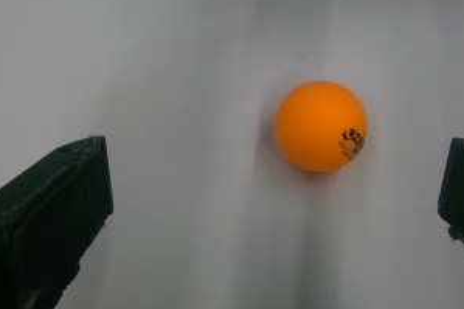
Distance of the ball from the lens, in inches? Number only. Answer: 5
2.3 inches wide hole, the ball pass or not
Return a boolean. Answer: True
